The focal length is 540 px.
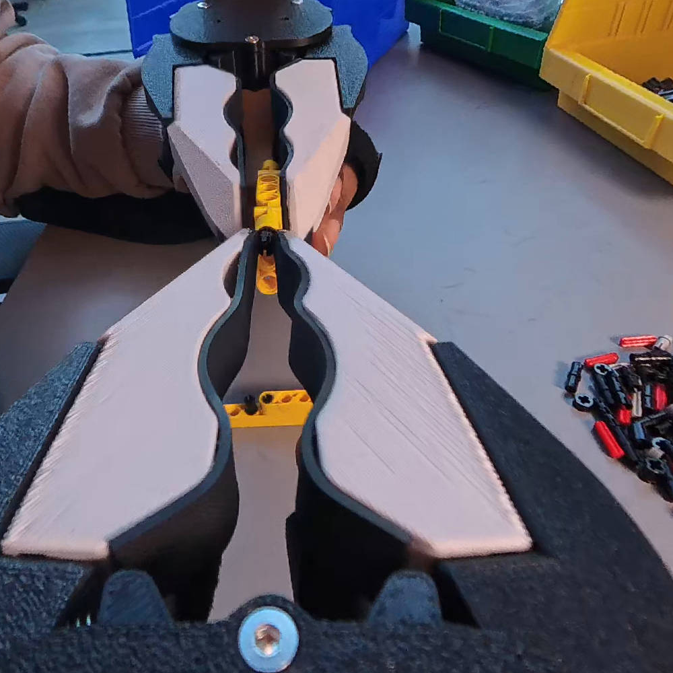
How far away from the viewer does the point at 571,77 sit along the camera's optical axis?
0.425m

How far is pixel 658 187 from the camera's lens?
0.387 meters

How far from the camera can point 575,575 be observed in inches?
2.65

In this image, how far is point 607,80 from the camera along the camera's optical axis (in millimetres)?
394

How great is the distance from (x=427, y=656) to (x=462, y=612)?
0.42 inches

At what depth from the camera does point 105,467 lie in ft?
0.235

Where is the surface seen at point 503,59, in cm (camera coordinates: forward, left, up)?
(51.9, -15.6, 26.7)

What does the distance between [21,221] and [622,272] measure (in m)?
0.483

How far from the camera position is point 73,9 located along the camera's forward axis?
3355mm

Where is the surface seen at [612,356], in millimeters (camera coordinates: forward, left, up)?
(275, -128, -7)

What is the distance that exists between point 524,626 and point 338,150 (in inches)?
6.24

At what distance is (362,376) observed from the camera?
90mm

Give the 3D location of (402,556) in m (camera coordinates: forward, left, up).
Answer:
(0.069, -0.007, -0.026)

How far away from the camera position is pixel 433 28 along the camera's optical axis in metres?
0.565

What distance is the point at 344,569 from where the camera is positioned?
0.257 ft
